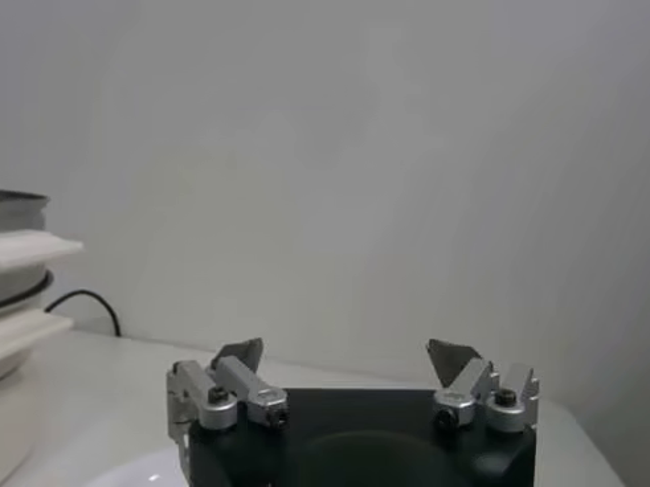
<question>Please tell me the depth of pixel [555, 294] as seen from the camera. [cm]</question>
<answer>roughly 53.7 cm</answer>
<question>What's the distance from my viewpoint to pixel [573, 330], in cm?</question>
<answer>roughly 53.8 cm</answer>
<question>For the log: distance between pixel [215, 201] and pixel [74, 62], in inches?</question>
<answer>roughly 11.6 in</answer>
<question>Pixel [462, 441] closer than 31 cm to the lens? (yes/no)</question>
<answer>yes</answer>
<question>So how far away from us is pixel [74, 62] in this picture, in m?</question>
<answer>roughly 0.629 m</answer>
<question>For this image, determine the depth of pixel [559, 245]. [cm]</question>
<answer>roughly 52.8 cm</answer>
